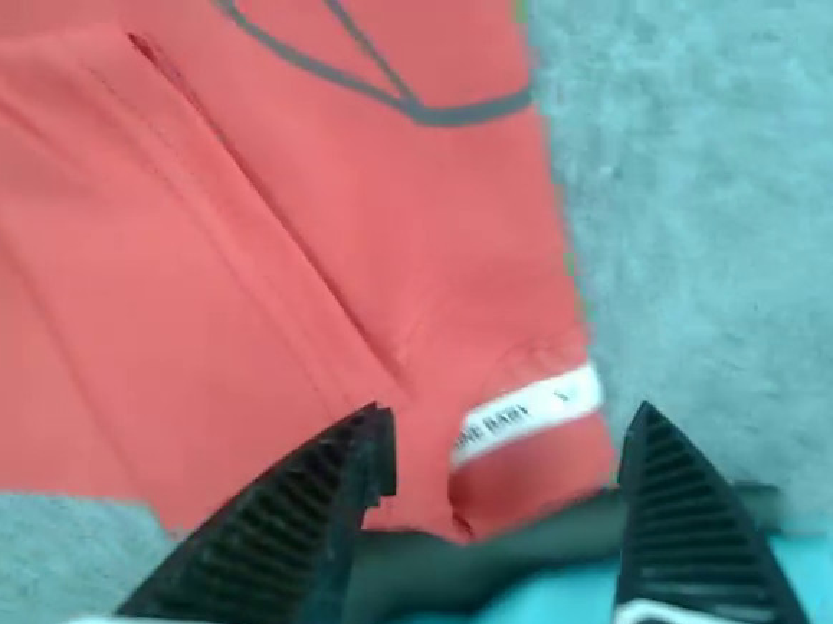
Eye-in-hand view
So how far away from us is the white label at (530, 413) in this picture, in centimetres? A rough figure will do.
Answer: 18
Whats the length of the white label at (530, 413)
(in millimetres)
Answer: 43
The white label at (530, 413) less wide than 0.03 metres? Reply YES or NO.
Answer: YES
